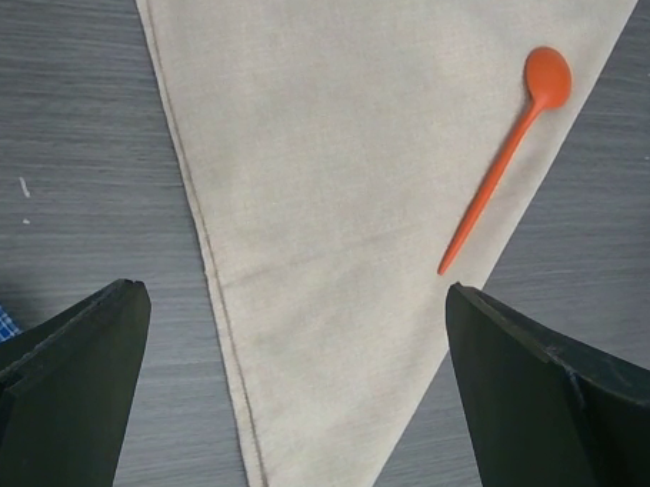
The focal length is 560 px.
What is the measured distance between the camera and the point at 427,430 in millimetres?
404

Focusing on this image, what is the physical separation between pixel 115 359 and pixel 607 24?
419mm

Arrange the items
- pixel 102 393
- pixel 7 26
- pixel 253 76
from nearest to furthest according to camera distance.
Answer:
pixel 102 393 < pixel 7 26 < pixel 253 76

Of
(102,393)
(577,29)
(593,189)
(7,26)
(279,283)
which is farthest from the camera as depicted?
(593,189)

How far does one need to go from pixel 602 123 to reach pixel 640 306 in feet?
0.51

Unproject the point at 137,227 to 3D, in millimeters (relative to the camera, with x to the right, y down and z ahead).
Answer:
(-103, -9, 306)

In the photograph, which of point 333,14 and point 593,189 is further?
point 593,189

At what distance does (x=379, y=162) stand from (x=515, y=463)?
26.5 cm

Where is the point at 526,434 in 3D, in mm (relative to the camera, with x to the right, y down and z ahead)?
(35, 33, 98)

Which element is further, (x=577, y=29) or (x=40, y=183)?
(x=577, y=29)

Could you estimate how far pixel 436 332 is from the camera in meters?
0.39

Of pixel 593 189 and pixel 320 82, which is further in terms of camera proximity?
pixel 593 189

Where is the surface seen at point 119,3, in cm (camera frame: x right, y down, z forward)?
(-10.7, -12.5, 28.4)

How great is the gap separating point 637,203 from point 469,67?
19.1 centimetres

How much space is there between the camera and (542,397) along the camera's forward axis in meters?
0.09

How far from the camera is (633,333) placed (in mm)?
467

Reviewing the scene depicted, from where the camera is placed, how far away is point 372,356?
37.4 cm

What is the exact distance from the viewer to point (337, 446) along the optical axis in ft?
1.23

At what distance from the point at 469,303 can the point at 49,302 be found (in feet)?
0.81

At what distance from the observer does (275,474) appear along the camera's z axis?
361 mm

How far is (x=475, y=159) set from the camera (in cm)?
37.8

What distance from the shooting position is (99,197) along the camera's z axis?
29.6cm

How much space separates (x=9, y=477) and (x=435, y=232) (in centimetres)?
32.3
